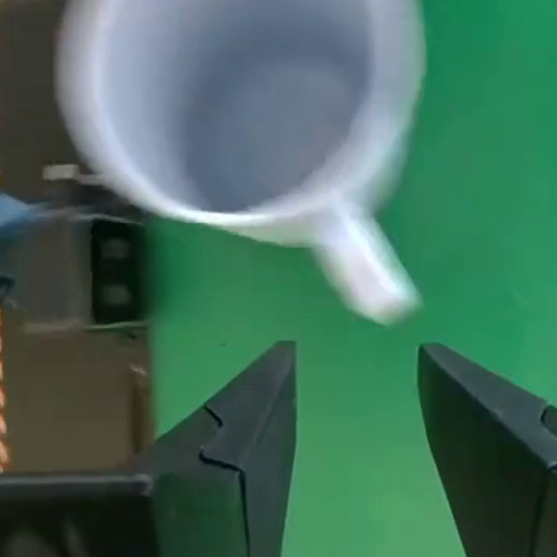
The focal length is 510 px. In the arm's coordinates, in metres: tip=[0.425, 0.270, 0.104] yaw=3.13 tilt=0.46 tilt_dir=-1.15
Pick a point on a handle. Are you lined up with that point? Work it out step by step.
Handle: at (361, 263)
Where the gripper would land: (399, 337)
Gap right in the image ≈ -0.005 m
Gap up in the image ≈ 0.024 m
Image right, in the arm's axes = (cos(yaw), sin(yaw)) = (cos(3.13), sin(3.13)) = (-1.000, 0.012)
Image up, in the arm's axes = (-sin(yaw), cos(yaw)) = (-0.012, -1.000)
Move = gap right × image right + gap up × image up = -0.005 × (-1.000, 0.012) + 0.024 × (-0.012, -1.000) = (0.005, -0.024) m
Goal = tip + move = (0.425, 0.270) + (0.005, -0.024) = (0.430, 0.246) m
Length of the move = √(0.005² + (-0.024)²) = 0.025 m
Lined up (within 0.02 m)? 0.025 ≥ 0.02, so no
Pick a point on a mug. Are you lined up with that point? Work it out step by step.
Mug: at (172, 82)
Where the gripper would land: (399, 337)
Gap right in the image ≈ -0.071 m
Gap up in the image ≈ 0.086 m
Image right, in the arm's axes = (cos(yaw), sin(yaw)) = (cos(3.13), sin(3.13)) = (-1.000, 0.012)
Image up, in the arm's axes = (-sin(yaw), cos(yaw)) = (-0.012, -1.000)
Move = gap right × image right + gap up × image up = -0.071 × (-1.000, 0.012) + 0.086 × (-0.012, -1.000) = (0.070, -0.087) m
Goal = tip + move = (0.425, 0.270) + (0.070, -0.087) = (0.495, 0.183) m
Length of the move = √(0.070² + (-0.087)²) = 0.112 m
Lined up (within 0.02 m)? 0.112 ≥ 0.02, so no
